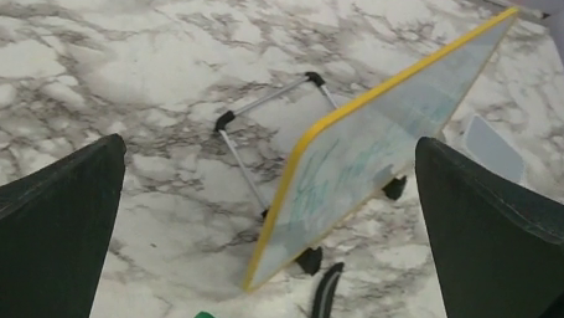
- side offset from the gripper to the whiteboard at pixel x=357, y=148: 5.5 cm right
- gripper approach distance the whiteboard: 11.2 cm
